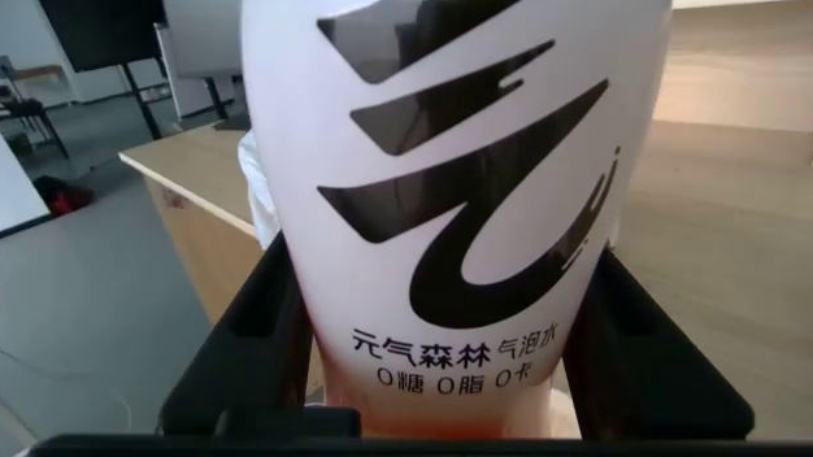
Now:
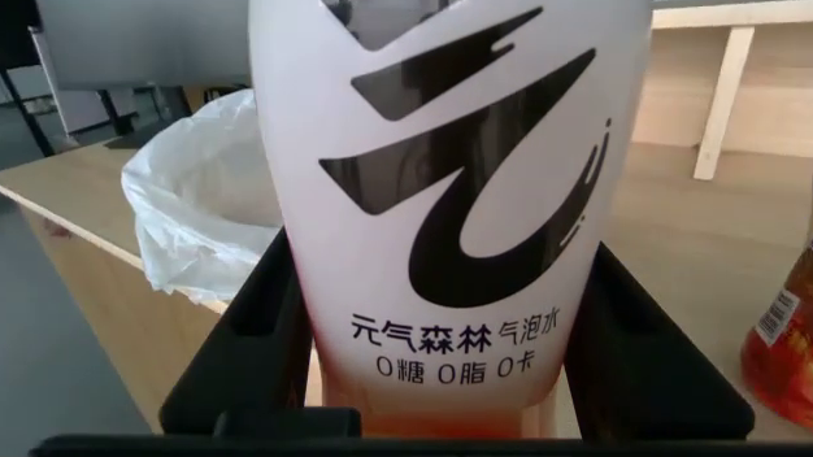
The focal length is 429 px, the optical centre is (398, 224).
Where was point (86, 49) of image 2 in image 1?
[201, 42]
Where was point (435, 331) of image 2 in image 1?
moved
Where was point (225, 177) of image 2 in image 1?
hidden
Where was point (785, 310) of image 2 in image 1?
out of view
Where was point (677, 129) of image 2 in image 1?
[795, 112]
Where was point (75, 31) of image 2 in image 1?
[193, 26]
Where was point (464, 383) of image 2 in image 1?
moved
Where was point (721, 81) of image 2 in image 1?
out of view
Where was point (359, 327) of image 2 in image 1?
moved
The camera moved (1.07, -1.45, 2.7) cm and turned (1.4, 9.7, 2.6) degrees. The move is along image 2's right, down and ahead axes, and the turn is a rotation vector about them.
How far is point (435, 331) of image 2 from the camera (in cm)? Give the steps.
Match in image 1: it moved, so can't triangulate
Depth by eye ≈ 7.5 cm
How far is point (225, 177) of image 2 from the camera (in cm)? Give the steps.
Match in image 1: hidden, so can't triangulate
Depth by eye ≈ 51.5 cm
